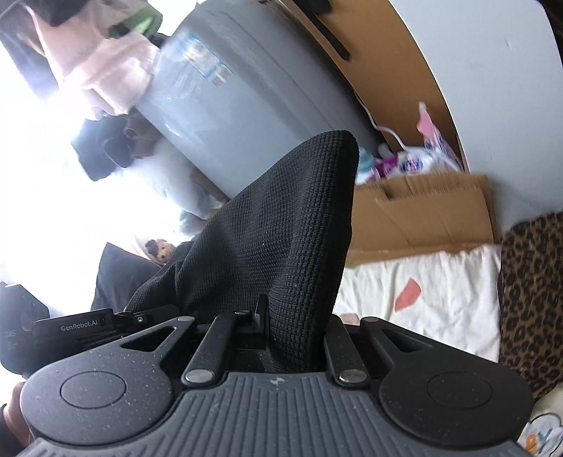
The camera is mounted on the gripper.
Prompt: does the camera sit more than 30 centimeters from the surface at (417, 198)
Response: yes

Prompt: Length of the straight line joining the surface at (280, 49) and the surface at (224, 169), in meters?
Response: It's about 0.382 meters.

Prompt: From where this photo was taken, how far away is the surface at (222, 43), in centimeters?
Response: The camera is 45.1 centimeters from the surface at (222, 43).

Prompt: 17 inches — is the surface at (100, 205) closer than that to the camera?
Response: no

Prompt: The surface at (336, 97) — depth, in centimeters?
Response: 65.5 centimeters.

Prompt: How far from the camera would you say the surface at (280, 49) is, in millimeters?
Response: It's 535 millimeters away.

